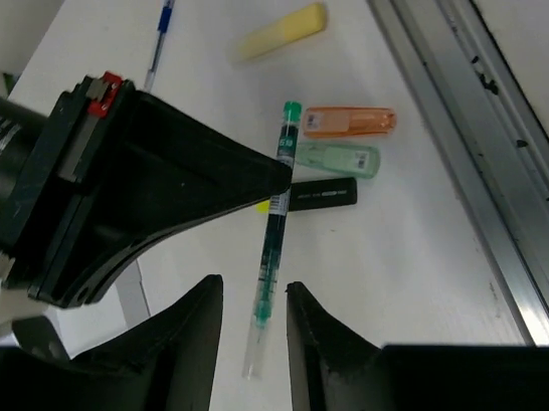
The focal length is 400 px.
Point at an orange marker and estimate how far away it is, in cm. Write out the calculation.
Position in the image: (323, 121)
Edges: (349, 108), (349, 136)
Size in pixels = 136 − 108 = 28 px
Actual size ≈ 2.4 cm
Distance = focal length × actual size ÷ size in pixels = 400 × 2.4 ÷ 28 = 34.3 cm
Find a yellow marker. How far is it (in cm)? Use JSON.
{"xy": [305, 22], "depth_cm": 35.7}
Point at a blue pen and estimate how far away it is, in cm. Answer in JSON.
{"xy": [164, 20], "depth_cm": 48.7}
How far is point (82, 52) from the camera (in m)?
0.616
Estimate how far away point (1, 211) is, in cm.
16.6
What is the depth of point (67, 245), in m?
0.161
